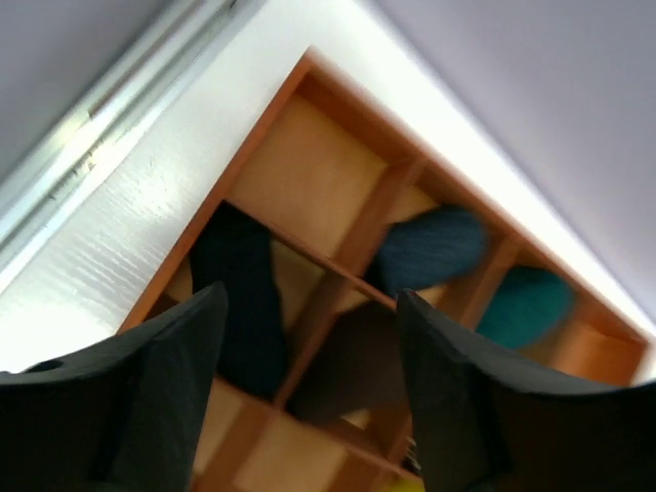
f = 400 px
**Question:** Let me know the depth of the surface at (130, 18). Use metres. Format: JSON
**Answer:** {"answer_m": 0.221}

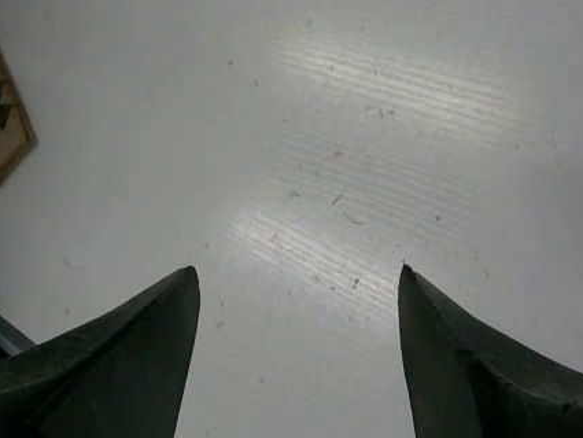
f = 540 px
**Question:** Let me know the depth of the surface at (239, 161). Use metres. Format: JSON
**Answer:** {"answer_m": 0.368}

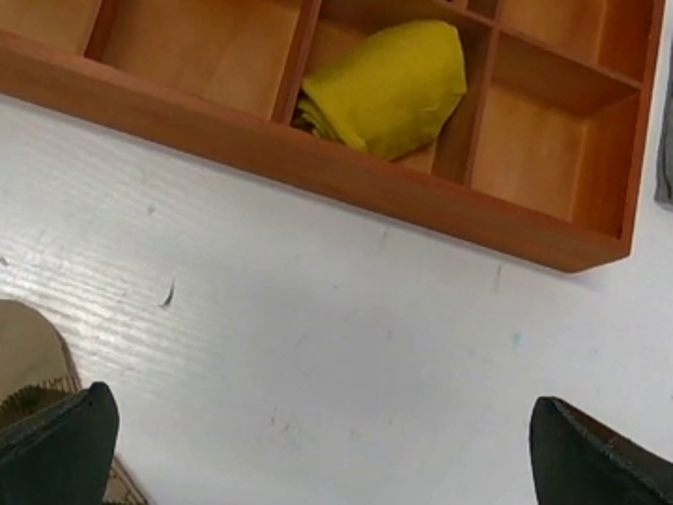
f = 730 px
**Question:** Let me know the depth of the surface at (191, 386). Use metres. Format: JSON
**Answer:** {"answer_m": 0.322}

